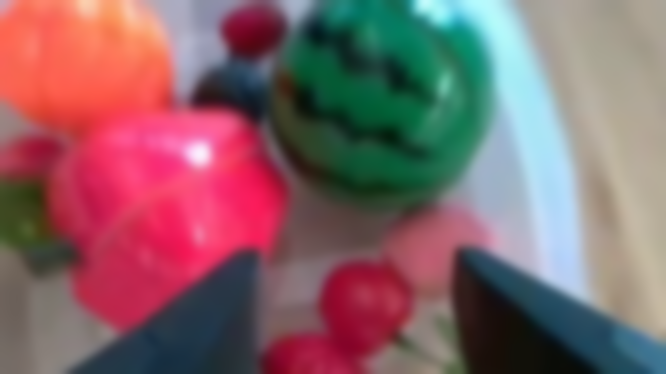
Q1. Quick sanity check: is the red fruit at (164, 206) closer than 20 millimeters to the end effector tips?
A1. no

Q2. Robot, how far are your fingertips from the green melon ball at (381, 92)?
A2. 47 millimeters

